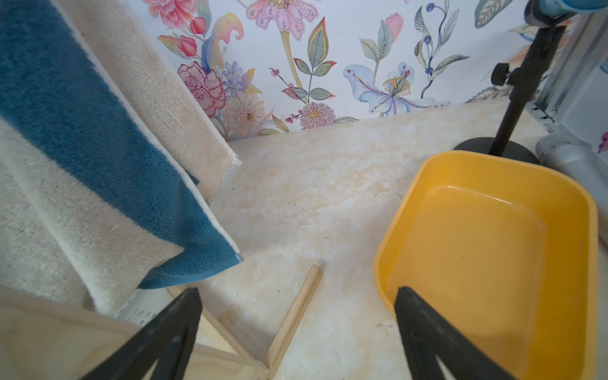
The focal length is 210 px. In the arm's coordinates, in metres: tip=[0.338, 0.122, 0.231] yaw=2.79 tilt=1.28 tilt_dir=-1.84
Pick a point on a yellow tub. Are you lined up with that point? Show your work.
Yellow tub: pixel (487, 237)
Going straight down, the gripper lands at: (350, 374)
Error right in the picture ≈ 0.204 m
Error up in the picture ≈ 0.127 m
Picture right, in the arm's axes = (cos(yaw), sin(yaw)) = (cos(2.79), sin(2.79)) = (-0.939, 0.344)
Picture up, in the arm's axes = (-sin(yaw), cos(yaw)) = (-0.344, -0.939)
Move = error right × picture right + error up × picture up = 0.204 × (-0.939, 0.344) + 0.127 × (-0.344, -0.939) = (-0.235, -0.049) m
Target = tip + move = (0.338, 0.122) + (-0.235, -0.049) = (0.103, 0.073) m
Length of the move = √((-0.235)² + (-0.049)²) = 0.240 m
Lined up (within 0.02 m)? 0.240 ≥ 0.02, so no
